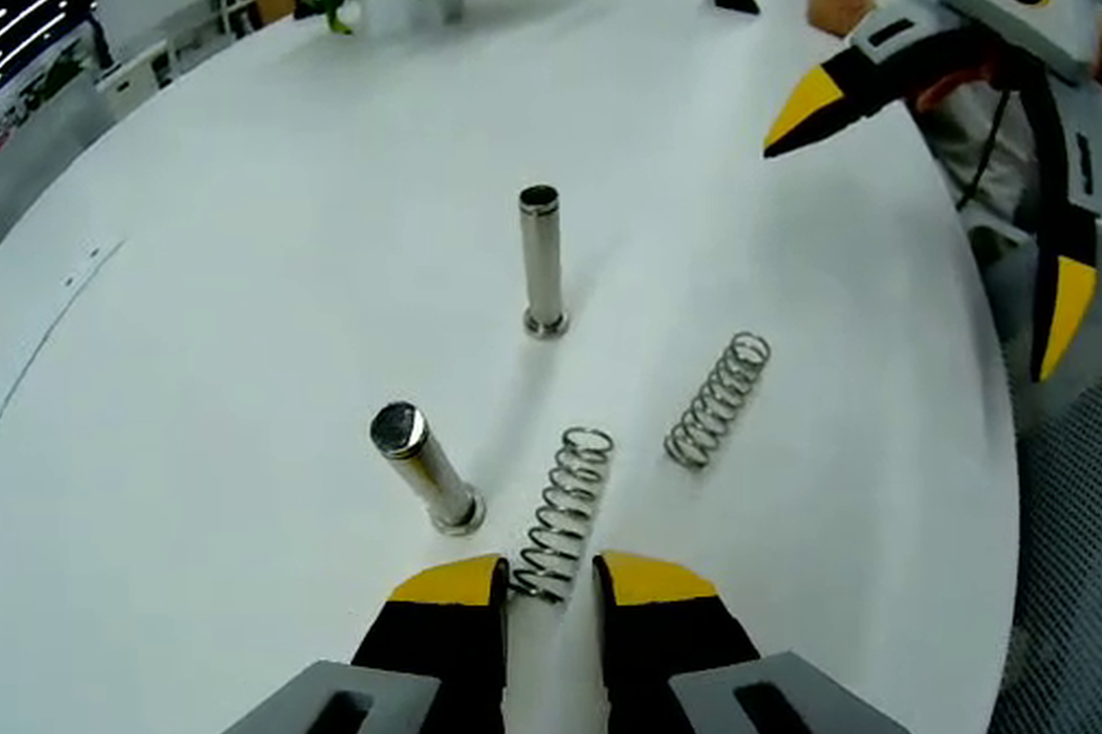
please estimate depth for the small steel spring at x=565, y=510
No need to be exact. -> 13 cm
